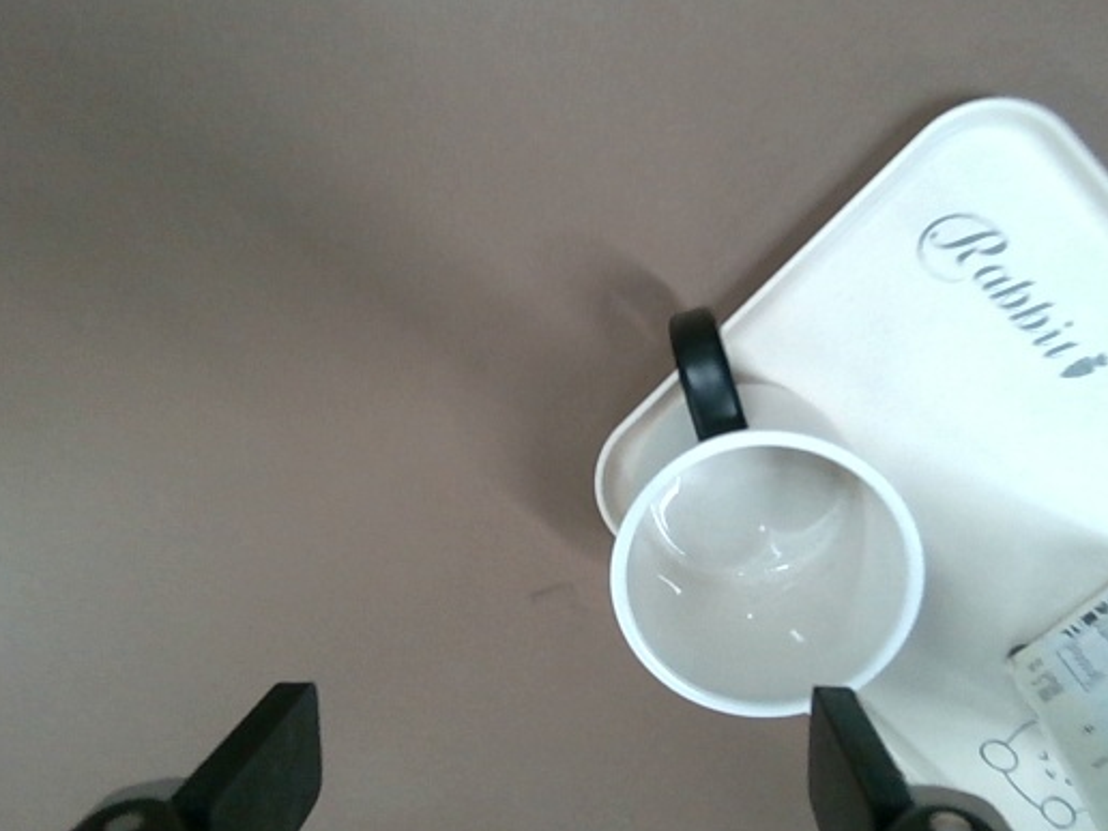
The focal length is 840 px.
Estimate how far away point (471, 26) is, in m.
0.299
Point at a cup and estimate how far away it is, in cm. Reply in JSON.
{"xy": [765, 559], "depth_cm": 34.3}
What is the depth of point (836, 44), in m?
0.294
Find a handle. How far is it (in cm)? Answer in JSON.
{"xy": [698, 348], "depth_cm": 25.0}
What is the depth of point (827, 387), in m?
0.325
